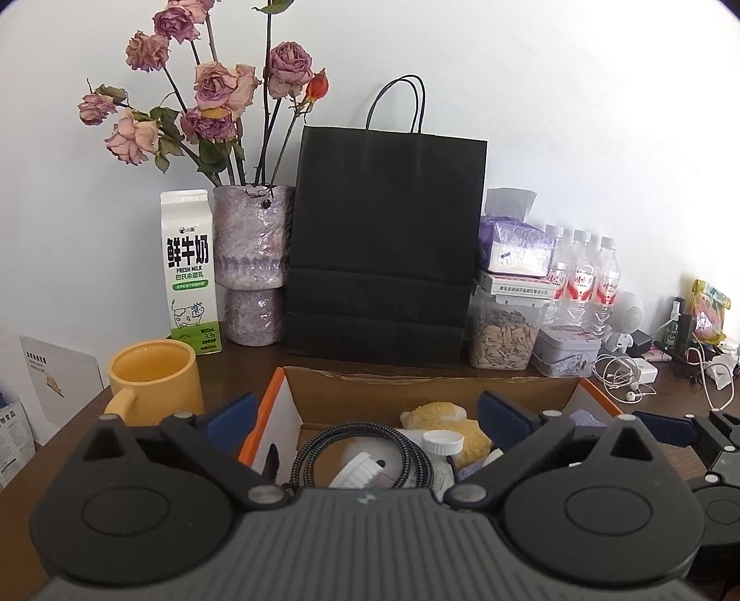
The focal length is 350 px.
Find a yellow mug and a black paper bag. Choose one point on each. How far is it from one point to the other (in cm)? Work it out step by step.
Yellow mug: pixel (155, 383), depth: about 25.5 cm
Black paper bag: pixel (384, 238), depth: about 45.8 cm
Difference in the image plane: about 26.0 cm
Depth difference = 45.8 - 25.5 = 20.3 cm
Total distance = sqrt(difference in the image plane^2 + depth difference^2) = sqrt(26.0^2 + 20.3^2) = 33.0 cm
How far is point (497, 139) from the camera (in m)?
0.504
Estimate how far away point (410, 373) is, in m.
0.484
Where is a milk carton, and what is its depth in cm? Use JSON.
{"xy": [186, 211], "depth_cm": 40.3}
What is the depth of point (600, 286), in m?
0.524
